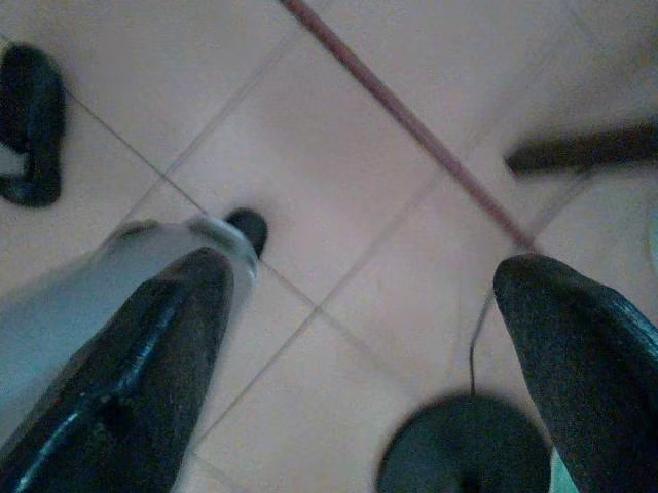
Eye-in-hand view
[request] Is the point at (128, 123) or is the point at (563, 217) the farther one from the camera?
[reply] The point at (563, 217).
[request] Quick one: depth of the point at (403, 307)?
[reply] 66.0cm.
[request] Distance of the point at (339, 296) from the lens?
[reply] 64.5cm.
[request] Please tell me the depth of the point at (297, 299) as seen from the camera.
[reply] 63.6cm.
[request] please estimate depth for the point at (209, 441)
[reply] 64.3cm.
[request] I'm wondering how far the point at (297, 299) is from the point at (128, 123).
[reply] 34.3cm.
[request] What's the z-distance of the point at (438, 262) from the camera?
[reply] 65.5cm.
